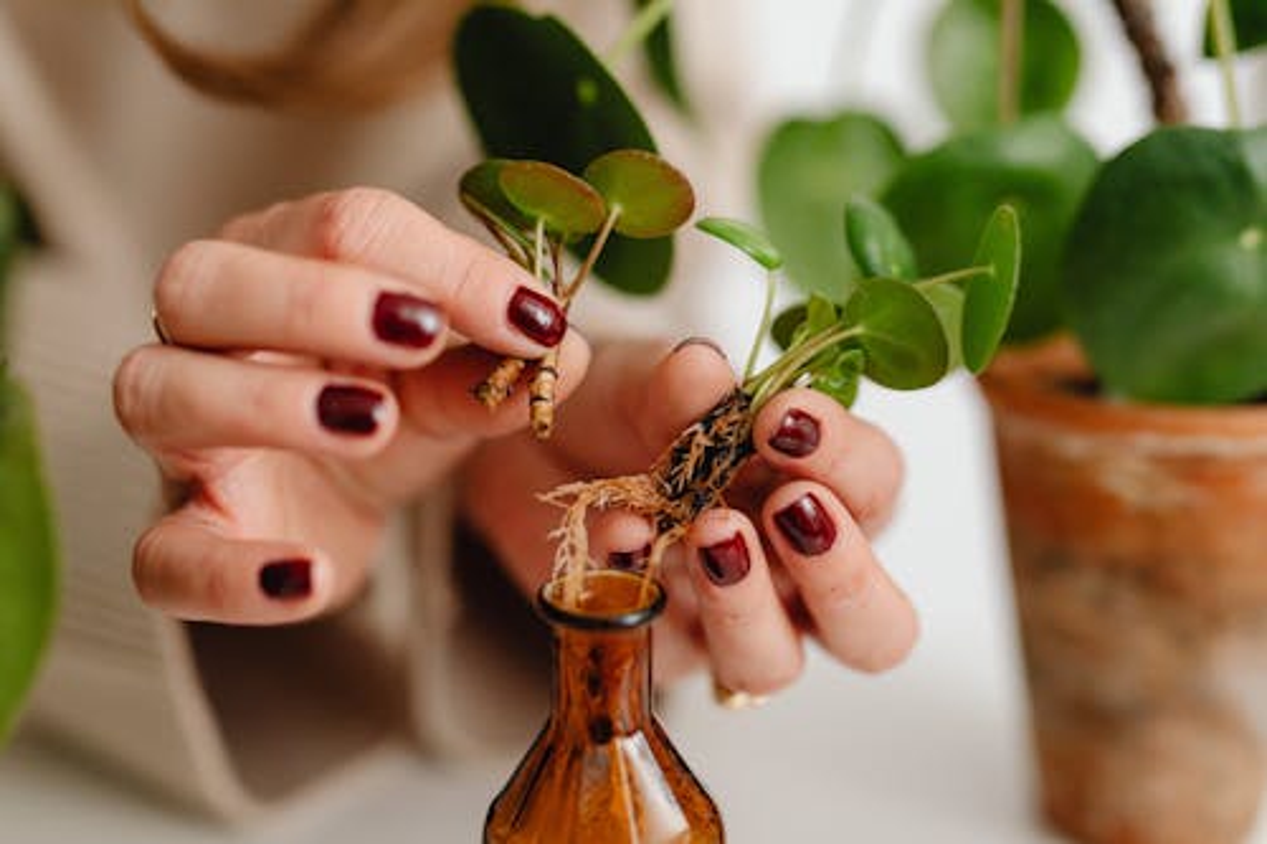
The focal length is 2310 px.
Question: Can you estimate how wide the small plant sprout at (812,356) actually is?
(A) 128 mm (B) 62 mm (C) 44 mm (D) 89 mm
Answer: (C)

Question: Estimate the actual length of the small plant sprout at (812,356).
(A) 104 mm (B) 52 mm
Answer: (A)

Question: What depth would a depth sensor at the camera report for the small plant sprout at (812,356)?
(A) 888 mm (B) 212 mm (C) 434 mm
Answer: (C)

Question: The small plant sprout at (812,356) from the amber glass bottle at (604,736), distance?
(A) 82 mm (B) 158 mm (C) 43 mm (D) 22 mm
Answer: (A)

